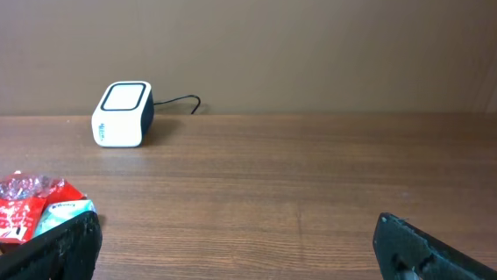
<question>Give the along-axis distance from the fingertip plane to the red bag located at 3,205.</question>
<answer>~16 centimeters</answer>
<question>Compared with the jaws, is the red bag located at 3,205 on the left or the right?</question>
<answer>Left</answer>
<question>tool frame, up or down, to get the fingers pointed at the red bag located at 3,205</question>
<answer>Down</answer>
